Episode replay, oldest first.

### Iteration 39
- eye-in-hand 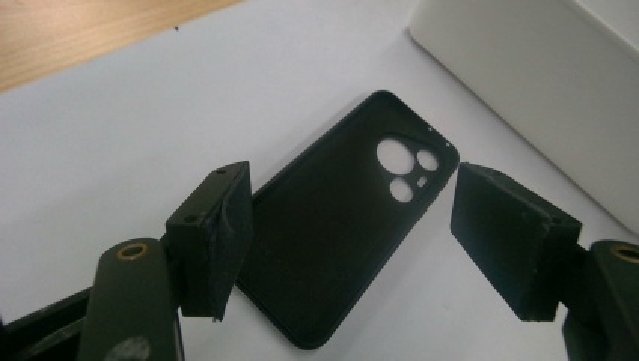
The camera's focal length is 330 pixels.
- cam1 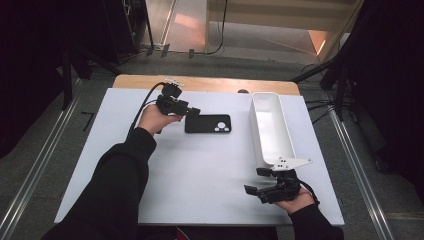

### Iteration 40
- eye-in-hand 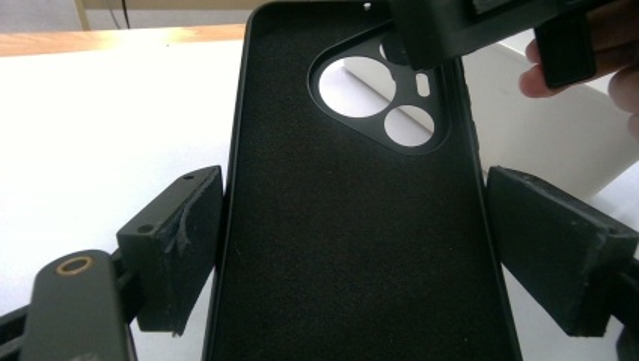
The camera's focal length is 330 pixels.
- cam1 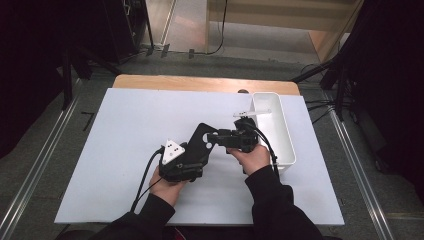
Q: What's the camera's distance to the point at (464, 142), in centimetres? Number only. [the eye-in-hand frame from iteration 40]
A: 9.6
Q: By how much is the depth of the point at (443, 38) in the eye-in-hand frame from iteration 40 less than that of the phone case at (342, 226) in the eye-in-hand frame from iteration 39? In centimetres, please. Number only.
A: 9.9
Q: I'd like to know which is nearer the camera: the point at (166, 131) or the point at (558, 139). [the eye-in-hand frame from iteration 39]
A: point at (166, 131)
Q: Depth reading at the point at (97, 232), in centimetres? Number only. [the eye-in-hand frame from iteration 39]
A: 15.5
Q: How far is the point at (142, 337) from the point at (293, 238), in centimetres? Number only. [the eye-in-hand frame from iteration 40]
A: 10.3
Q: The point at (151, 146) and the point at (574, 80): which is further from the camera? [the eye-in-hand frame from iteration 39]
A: point at (574, 80)
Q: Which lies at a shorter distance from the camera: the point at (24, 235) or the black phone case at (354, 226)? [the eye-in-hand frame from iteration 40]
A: black phone case at (354, 226)
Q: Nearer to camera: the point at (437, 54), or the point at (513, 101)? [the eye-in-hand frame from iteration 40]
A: point at (437, 54)
